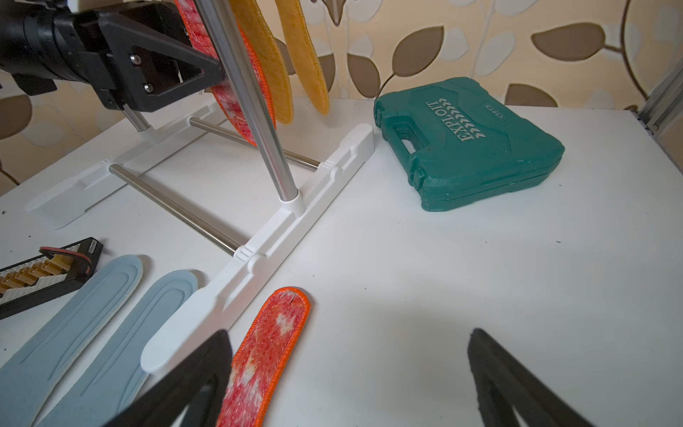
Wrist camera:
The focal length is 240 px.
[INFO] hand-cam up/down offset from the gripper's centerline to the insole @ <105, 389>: 6.4 in down
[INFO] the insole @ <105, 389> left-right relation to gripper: Left
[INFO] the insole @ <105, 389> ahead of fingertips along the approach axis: 2.8 in
